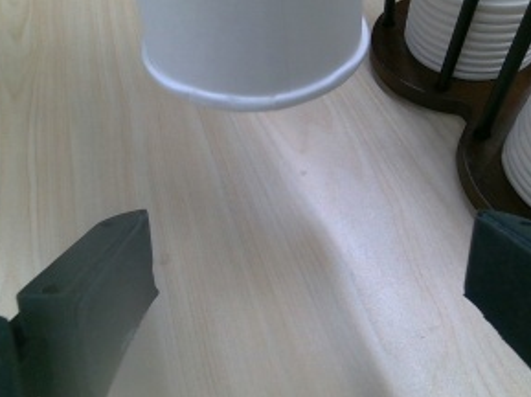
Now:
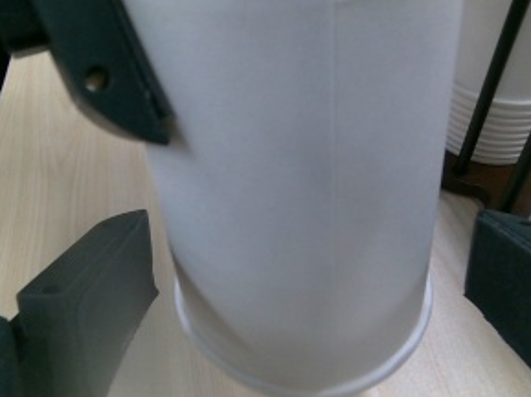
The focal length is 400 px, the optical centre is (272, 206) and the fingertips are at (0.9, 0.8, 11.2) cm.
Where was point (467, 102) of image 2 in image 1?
[450, 8]
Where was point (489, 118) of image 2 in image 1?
[474, 26]
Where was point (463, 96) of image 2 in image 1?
[445, 1]
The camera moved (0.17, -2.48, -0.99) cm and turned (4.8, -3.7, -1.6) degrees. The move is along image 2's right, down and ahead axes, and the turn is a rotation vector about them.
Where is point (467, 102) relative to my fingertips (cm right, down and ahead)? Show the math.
In image 1: (450, 8)
Lens distortion: small
With the camera's turn undone = (450, 8) rotated by (-4.8, 3.7, 1.6) degrees = (480, 48)
Shift in y = 48 − 102 = -54 px
Pixels from centre = 48 − 206 = -158 px
Depth = (focal length × move down − pixels from centre × move ahead) / shift = (400 × (-2.48) − (-158) × (-0.99)) / (-54) = (-992 − 156.42) / (-54) = -1148.42 / (-54) = 21.3 cm
Right of the camera = (x − centre x) × depth / focal length = (467 − 272) × 21.3 / 400 = 10.4 cm
Down from the camera = (y − centre y) × depth / focal length = (102 − 206) × 21.3 / 400 = -5.5 cm
Offset = (right, down, depth) − fingertips = (10.4, -5.5, 21.3) − (0.9, 0.8, 11.2) = (9.5, -6.3, 10.1) cm
Is that point where the fingertips would close? no
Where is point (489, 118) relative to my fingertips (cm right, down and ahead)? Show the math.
In image 1: (474, 26)
Lens distortion: small
With the camera's turn undone = (474, 26) rotated by (-4.8, 3.7, 1.6) degrees = (505, 65)
Shift in y = 65 − 118 = -53 px
Pixels from centre = 65 − 206 = -141 px
Depth = (focal length × move down − pixels from centre × move ahead) / shift = (400 × (-2.48) − (-141) × (-0.99)) / (-53) = (-992 − 139.59) / (-53) = -1131.59 / (-53) = 21.4 cm
Right of the camera = (x − centre x) × depth / focal length = (489 − 272) × 21.4 / 400 = 11.6 cm
Down from the camera = (y − centre y) × depth / focal length = (118 − 206) × 21.4 / 400 = -4.7 cm
Offset = (right, down, depth) − fingertips = (11.6, -4.7, 21.4) − (0.9, 0.8, 11.2) = (10.7, -5.5, 10.2) cm
Is that point where the fingertips would close? no
